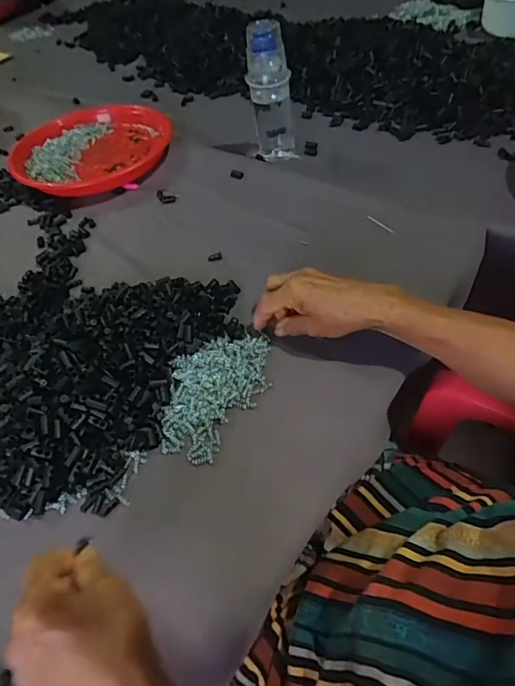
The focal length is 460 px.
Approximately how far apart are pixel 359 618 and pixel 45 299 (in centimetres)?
46.5

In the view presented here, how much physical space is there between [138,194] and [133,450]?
41.8cm

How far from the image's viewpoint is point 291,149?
2.455ft

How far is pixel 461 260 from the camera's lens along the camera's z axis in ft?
1.863

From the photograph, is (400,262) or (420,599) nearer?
(420,599)

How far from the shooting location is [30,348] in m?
0.478

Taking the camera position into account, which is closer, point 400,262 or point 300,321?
point 300,321

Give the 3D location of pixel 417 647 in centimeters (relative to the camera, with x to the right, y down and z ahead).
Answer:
(10.0, 19.0, 28.9)

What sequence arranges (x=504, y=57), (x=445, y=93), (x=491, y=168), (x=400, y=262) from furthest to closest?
(x=504, y=57)
(x=445, y=93)
(x=491, y=168)
(x=400, y=262)

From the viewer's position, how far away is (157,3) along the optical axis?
1061 millimetres

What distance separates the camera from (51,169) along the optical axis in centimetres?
72.9

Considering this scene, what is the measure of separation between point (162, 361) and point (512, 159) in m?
0.573

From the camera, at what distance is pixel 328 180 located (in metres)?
0.664

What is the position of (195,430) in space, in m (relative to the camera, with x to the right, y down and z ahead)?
(-0.058, 0.081, 0.436)

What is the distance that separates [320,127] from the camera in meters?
0.785

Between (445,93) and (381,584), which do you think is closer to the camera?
(381,584)

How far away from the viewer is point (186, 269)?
1.885 feet

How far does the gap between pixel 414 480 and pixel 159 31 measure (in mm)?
1103

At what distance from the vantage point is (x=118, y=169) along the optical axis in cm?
73.1

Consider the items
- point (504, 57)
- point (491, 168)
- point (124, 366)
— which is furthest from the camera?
point (504, 57)

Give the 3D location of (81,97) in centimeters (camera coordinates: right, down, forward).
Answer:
(-36.4, -50.8, 95.4)

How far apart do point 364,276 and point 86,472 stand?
1.306ft

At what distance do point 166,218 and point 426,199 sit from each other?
0.364 metres
